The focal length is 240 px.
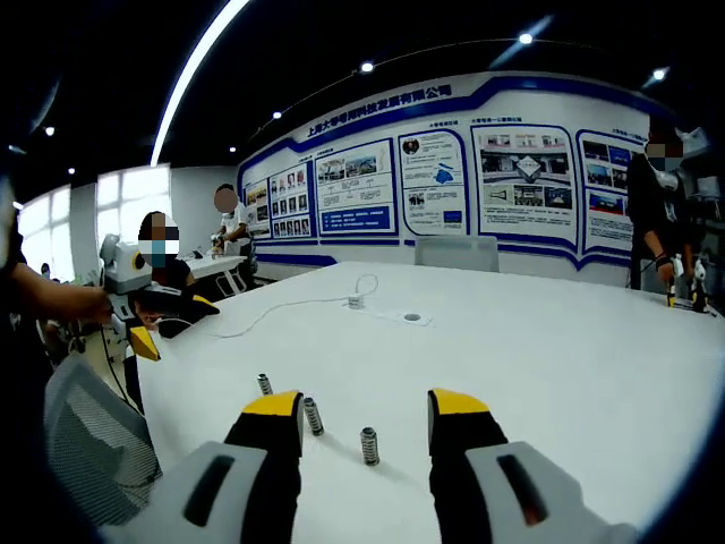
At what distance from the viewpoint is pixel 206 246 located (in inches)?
153.73

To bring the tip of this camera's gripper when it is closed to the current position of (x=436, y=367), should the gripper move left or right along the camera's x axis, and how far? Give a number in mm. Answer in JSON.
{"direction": "right", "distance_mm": 114}

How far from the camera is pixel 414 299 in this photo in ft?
2.32

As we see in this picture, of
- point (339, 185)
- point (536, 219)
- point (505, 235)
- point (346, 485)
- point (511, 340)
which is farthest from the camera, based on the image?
point (339, 185)

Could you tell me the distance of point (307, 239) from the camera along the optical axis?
3.34 m

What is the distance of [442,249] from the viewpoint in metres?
1.15

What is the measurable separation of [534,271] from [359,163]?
7.026 feet

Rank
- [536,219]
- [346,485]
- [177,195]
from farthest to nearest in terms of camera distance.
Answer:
[177,195] > [536,219] > [346,485]

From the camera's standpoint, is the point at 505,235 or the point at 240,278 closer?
the point at 505,235

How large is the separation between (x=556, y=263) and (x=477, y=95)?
168.7 centimetres

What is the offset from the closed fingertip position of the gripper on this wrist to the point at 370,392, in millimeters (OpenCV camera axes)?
(2, 104, 206)

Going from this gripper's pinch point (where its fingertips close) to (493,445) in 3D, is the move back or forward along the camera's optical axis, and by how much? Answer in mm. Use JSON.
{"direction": "back", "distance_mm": 73}

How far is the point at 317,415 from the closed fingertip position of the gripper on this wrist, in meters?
0.17

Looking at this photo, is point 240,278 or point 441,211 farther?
point 240,278

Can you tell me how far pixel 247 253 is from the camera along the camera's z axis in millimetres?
2594

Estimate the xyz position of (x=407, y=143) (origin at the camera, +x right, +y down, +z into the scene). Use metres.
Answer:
(0.411, -1.403, 2.118)

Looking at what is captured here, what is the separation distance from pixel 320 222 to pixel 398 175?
1296mm

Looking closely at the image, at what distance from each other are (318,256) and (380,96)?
2.25 meters

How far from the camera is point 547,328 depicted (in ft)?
1.44

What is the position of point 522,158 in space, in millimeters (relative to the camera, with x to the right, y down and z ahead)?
(1333, -1056, 1524)

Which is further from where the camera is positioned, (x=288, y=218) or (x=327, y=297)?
(x=288, y=218)

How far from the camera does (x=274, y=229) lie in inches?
148.26

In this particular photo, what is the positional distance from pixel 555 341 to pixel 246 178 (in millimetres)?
5085

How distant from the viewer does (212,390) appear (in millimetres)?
320

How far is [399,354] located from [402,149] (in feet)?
7.58

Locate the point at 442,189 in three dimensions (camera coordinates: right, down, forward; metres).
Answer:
(0.712, -0.865, 2.062)

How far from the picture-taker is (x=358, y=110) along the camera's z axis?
2.30m
